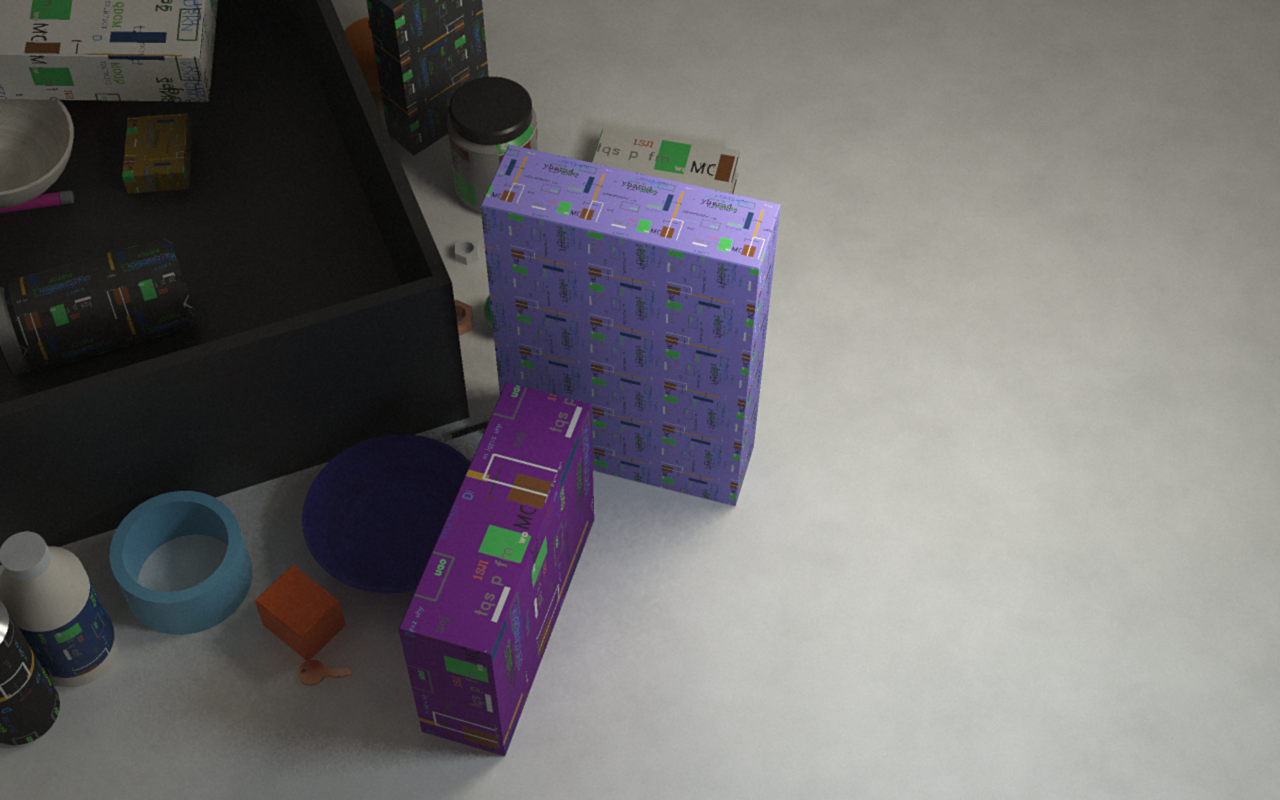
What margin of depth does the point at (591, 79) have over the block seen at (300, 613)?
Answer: 0.36 m.
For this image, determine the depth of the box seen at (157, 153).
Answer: 1.51 m.
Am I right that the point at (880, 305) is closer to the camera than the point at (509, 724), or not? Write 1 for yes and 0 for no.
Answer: 0
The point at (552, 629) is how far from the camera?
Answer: 1.27 m.
